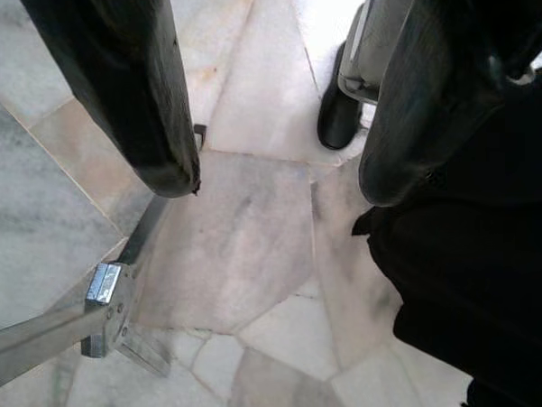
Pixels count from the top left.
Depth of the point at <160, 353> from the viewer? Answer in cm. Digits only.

63.3

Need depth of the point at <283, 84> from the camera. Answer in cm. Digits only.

62.5

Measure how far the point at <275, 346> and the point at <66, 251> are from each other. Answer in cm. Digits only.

40.6

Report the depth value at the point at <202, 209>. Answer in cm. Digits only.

63.8

